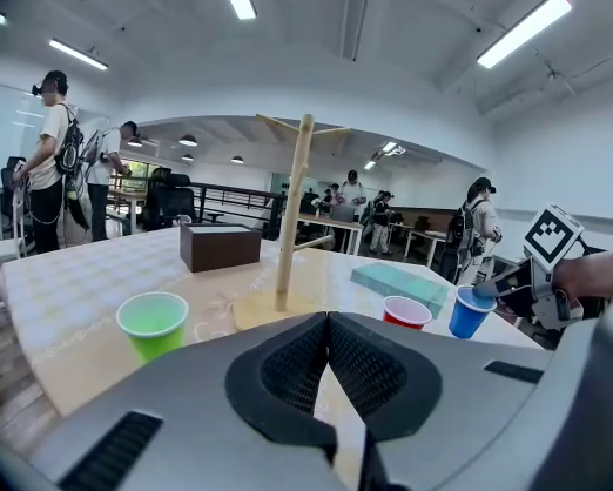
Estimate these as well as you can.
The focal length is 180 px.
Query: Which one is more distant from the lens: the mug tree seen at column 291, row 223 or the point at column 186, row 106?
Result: point at column 186, row 106
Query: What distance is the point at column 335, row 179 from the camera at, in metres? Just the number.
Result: 4.903
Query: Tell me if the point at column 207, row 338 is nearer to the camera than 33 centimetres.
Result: Yes.
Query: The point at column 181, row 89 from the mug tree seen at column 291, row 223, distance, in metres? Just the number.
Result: 4.442
